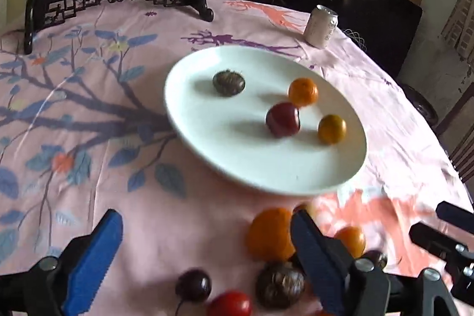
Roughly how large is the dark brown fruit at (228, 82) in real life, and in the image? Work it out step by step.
Actual size ≈ 4.0 cm
Endpoints: (214, 87), (244, 78)
Size in the image = √((244 − 214)² + (87 − 78)²) = 31 px
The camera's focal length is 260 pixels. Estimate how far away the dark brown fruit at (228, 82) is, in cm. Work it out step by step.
Distance from the camera = focal length × actual size ÷ size in the image = 260 × 4.0 ÷ 31 = 33.5 cm
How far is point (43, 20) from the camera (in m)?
0.398
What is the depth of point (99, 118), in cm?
28.0
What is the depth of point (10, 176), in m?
0.208
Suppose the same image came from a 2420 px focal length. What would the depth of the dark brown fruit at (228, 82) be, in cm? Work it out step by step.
Distance from the camera = focal length × actual size ÷ size in the image = 2420 × 4.0 ÷ 31 = 312.3 cm
